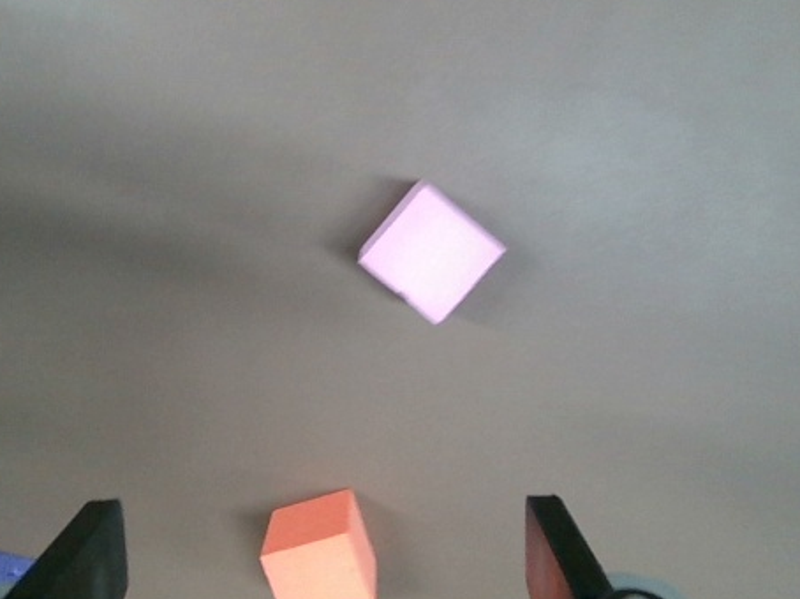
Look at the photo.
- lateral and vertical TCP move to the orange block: Left 2.1 centimeters, down 16.6 centimeters.
